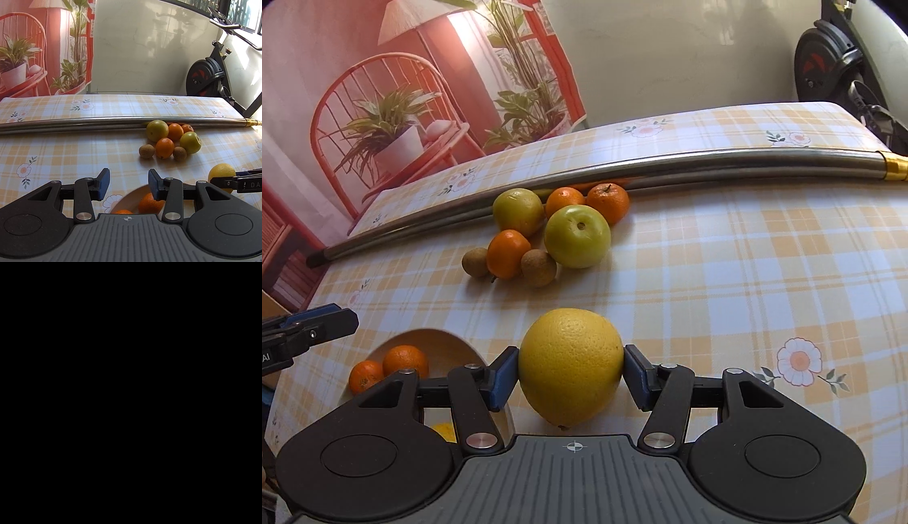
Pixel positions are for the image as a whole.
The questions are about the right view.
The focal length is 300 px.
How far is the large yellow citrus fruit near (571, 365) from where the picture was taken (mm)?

113

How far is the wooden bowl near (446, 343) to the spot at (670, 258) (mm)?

174

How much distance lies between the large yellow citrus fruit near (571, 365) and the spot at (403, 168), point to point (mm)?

798

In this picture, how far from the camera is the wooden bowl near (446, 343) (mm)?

205

